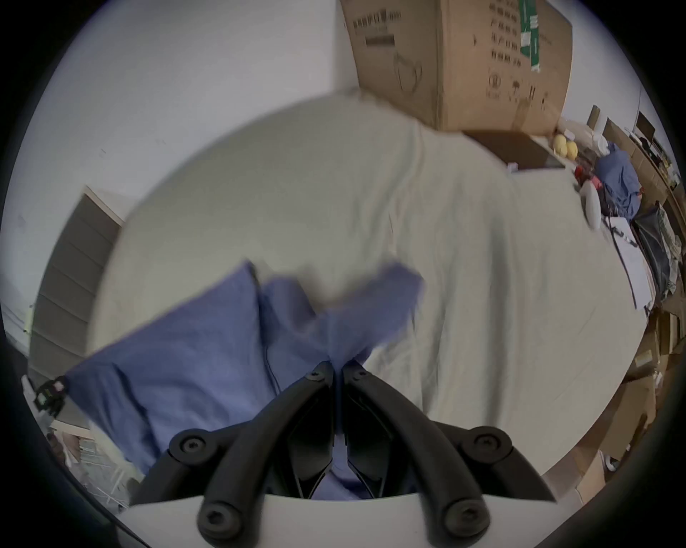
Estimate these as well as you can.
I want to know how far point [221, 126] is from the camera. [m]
Somewhere near 0.618 m.
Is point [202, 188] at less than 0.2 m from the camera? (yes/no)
No
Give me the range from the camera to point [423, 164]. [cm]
28.9 cm, roughly.
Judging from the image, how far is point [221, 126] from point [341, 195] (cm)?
About 81.0 cm, straight-line.
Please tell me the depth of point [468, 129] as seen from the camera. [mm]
Point [468, 129] sits about 332 mm away.
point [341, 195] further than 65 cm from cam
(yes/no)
No
